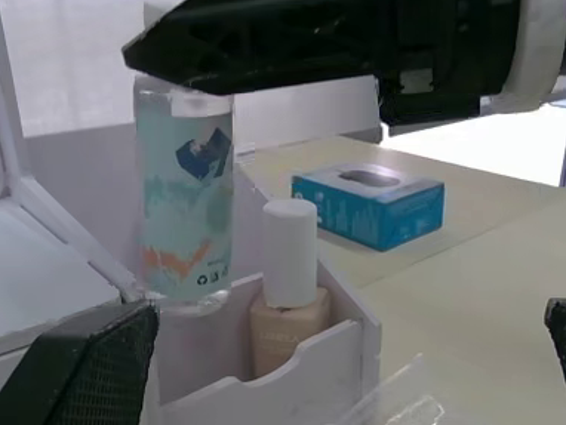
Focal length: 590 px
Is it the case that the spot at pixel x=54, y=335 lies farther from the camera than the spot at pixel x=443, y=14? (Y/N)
N
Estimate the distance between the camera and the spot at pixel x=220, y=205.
approximately 22.1 centimeters
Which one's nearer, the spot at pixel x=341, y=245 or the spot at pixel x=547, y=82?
the spot at pixel x=547, y=82
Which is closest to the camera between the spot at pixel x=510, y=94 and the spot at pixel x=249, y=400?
the spot at pixel x=510, y=94
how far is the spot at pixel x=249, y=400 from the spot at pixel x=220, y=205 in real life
approximately 8.0 centimeters
